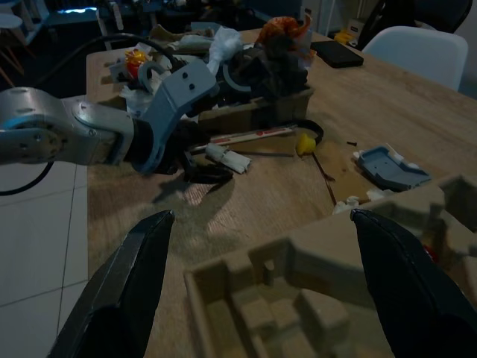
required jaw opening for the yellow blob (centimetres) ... 2.7
